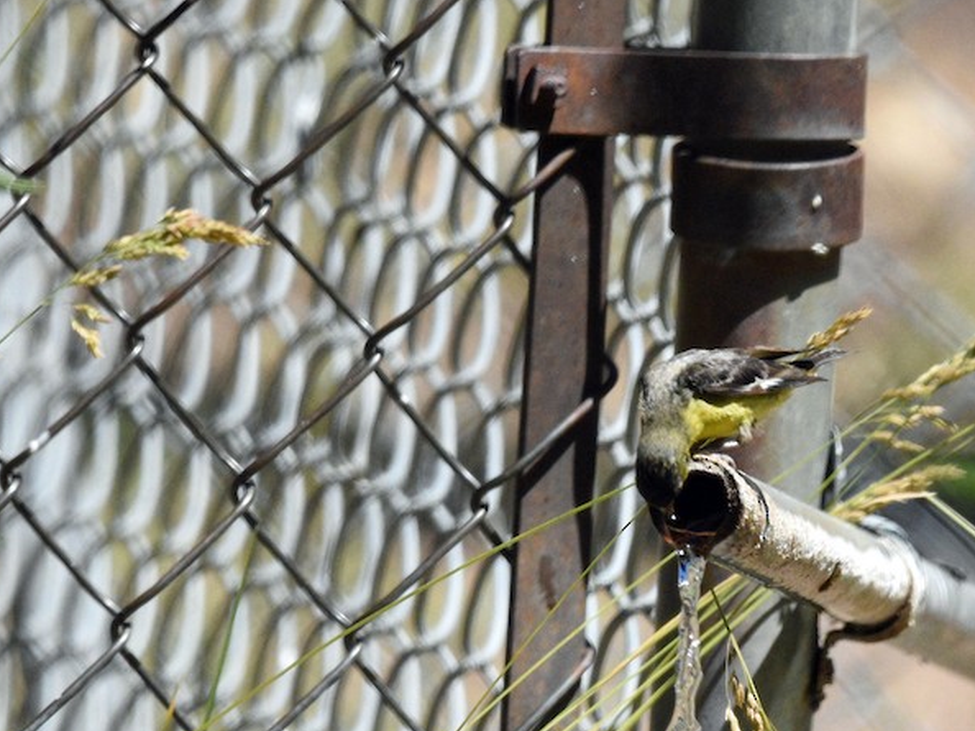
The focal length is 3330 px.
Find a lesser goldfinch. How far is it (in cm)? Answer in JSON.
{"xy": [708, 406], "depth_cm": 124.8}
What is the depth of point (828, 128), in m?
1.42
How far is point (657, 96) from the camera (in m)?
1.46
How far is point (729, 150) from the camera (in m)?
1.43
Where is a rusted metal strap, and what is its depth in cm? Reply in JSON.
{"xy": [726, 132], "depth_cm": 142.6}
